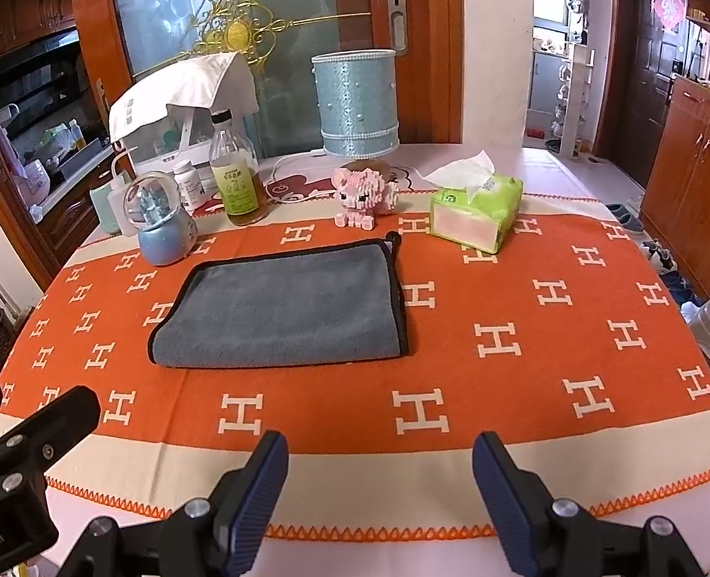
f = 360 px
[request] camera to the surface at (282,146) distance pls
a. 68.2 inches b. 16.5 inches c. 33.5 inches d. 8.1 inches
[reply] c.
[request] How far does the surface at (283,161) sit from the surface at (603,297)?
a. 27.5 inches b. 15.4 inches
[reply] a.
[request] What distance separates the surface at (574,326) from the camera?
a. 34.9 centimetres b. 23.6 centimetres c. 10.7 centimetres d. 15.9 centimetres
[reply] a.
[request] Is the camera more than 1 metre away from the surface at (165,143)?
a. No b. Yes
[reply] a.
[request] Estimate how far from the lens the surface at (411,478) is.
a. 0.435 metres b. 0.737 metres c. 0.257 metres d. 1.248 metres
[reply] c.
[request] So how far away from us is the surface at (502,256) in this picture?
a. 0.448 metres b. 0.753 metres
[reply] a.
